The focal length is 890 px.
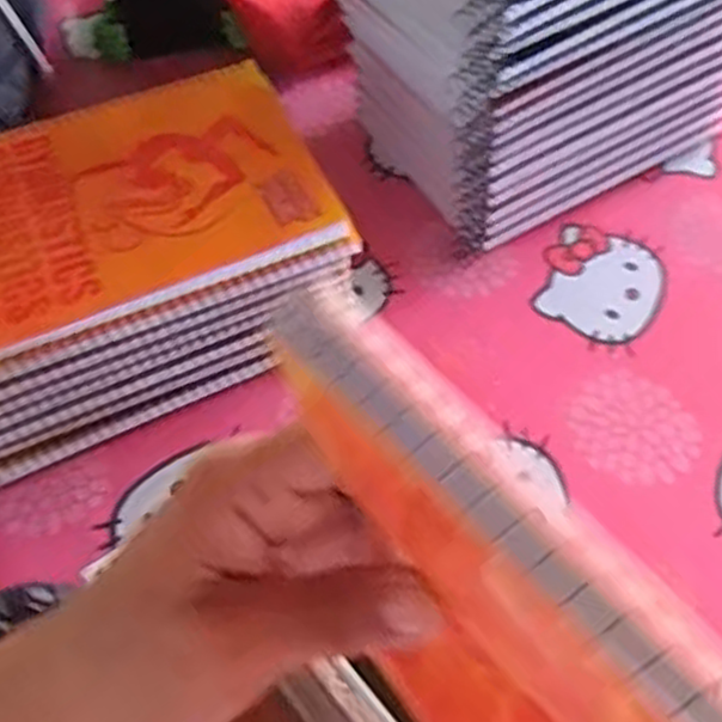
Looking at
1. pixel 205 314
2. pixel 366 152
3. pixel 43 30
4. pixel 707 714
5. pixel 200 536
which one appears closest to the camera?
pixel 707 714

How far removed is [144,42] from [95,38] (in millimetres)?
37

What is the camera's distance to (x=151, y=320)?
42.6 centimetres

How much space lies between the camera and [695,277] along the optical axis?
0.511 metres

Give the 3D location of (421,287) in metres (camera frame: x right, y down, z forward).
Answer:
(0.036, -0.044, 0.520)

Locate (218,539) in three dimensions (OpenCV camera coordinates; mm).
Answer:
(-33, 42, 216)

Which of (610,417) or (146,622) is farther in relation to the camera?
(610,417)

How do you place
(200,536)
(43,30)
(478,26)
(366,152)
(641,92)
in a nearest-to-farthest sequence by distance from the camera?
(200,536) < (478,26) < (641,92) < (366,152) < (43,30)

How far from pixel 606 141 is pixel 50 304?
32.4 centimetres

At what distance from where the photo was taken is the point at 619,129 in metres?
0.516

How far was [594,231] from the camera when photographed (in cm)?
53.6

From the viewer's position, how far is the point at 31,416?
44.2 cm

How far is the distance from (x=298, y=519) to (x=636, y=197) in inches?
15.85

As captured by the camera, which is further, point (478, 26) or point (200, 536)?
point (478, 26)

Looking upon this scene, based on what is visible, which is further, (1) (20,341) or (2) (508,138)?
(2) (508,138)

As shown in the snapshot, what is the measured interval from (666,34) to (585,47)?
0.066m

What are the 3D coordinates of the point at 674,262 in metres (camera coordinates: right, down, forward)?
(0.188, -0.059, 0.518)

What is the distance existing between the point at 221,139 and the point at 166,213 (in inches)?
2.19

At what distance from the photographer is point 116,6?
2.082 feet

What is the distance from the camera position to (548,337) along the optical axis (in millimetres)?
497

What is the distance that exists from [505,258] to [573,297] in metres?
0.047

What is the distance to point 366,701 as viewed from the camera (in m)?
0.282

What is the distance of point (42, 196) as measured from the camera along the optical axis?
0.460 m
